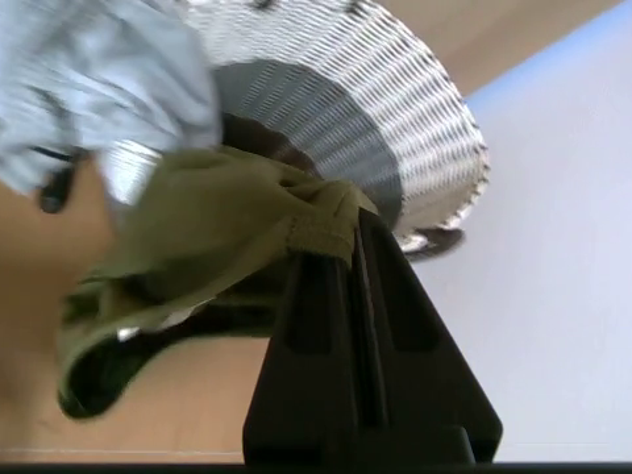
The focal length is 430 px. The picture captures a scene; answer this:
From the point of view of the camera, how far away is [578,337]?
69.8 centimetres

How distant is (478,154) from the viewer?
60.8 centimetres

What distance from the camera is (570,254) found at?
2.370ft

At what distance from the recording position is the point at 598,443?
650 millimetres

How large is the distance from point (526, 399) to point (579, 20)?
0.656 meters

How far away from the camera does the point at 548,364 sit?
2.386 ft

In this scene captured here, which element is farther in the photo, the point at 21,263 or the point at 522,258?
the point at 522,258

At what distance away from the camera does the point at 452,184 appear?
0.626 m

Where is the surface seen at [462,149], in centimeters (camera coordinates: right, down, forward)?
(21.3, -12.7, 62.3)

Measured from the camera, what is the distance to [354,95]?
2.136ft

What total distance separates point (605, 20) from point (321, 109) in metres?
0.507

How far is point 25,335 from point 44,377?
0.211 ft

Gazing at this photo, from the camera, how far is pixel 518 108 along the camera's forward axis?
0.831 meters

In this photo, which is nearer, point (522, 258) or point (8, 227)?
point (8, 227)

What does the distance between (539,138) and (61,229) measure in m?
0.829

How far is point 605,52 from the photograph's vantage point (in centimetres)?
72.0

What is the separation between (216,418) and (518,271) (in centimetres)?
59.8

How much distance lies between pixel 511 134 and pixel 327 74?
0.423 meters

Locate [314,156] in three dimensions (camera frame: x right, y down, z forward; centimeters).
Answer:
(-0.2, -14.2, 75.9)

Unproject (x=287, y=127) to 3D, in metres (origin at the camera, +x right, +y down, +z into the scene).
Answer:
(-0.047, -0.185, 0.725)
